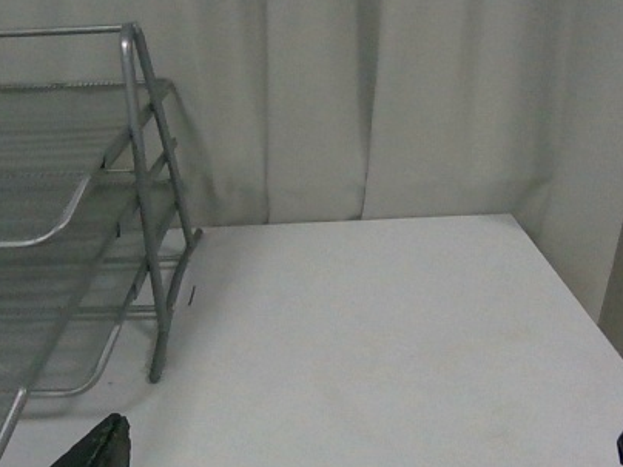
When you look at this picture and think about how far things are from the camera, which would you say is nearer, the rack at (x=145, y=196) or the surface at (x=290, y=145)?
The rack at (x=145, y=196).
Identify the one closer to the camera: the surface at (x=421, y=133) or the surface at (x=293, y=373).
The surface at (x=293, y=373).
What's the length of the vector from the rack at (x=145, y=196) to the surface at (x=290, y=145)? No need to be exact.
25 cm.
